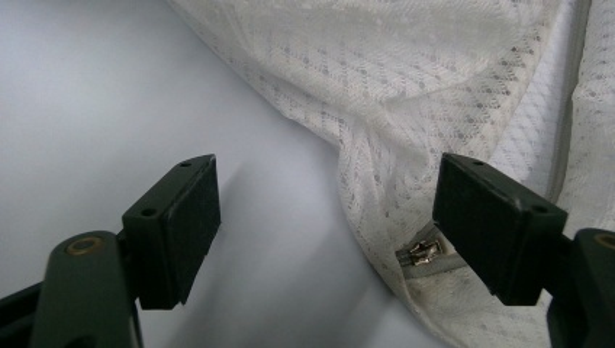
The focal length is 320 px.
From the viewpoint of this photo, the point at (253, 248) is 111 mm away.
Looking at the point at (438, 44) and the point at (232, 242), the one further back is the point at (438, 44).
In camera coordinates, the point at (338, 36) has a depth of 125 mm.
